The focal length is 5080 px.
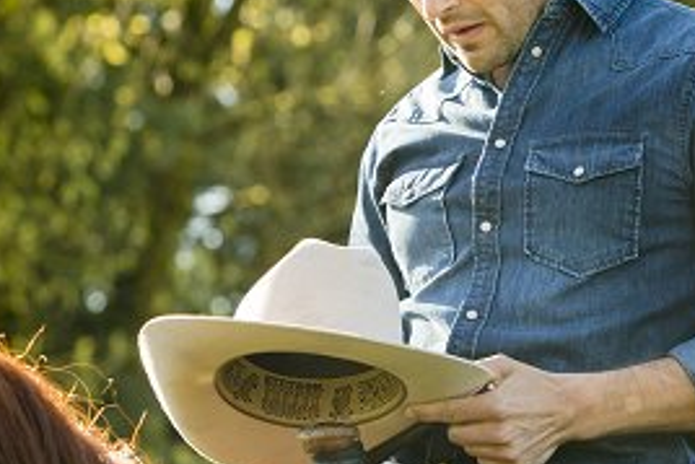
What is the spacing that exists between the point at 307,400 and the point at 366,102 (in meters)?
27.0

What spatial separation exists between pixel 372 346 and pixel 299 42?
28.0 m

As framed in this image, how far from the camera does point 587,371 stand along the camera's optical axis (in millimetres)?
9455

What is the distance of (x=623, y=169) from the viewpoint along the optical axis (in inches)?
374

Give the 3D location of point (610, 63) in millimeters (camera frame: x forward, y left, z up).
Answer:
(9736, -505, 323)

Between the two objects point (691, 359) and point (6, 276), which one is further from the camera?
point (6, 276)

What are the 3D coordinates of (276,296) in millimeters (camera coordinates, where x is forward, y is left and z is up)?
(8932, 125, -114)

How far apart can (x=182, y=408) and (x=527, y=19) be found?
1.08 m

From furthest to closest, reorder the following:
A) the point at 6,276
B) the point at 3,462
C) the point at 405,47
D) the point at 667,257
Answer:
the point at 405,47
the point at 6,276
the point at 667,257
the point at 3,462

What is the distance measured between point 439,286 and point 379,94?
88.3 ft

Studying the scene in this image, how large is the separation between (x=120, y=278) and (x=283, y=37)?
4.33m

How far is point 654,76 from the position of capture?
961 cm

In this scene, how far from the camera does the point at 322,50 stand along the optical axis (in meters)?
37.0

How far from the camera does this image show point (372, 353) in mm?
8568

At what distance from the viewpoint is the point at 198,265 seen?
33.6m

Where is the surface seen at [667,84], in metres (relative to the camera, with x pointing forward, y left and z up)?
(9.56, -0.60, 0.28)

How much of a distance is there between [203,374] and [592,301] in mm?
780

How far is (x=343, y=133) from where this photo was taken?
36.0 m

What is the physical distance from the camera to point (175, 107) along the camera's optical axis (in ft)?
106

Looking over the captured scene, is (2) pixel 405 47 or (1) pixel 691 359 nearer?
(1) pixel 691 359

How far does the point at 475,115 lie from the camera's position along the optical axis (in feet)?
32.8

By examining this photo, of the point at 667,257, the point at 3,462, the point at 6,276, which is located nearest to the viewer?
the point at 3,462

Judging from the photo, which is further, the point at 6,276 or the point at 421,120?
the point at 6,276
